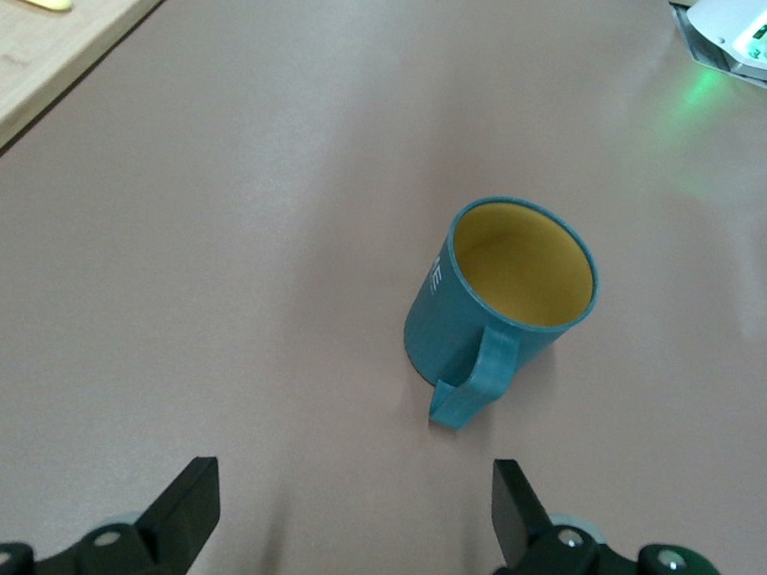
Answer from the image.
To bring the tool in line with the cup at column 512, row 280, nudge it right.
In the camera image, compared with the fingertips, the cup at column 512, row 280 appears higher.
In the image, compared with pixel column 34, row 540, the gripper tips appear higher.
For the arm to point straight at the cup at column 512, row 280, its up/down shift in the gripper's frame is 58 millimetres up.
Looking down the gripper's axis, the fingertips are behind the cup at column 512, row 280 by 132 millimetres.
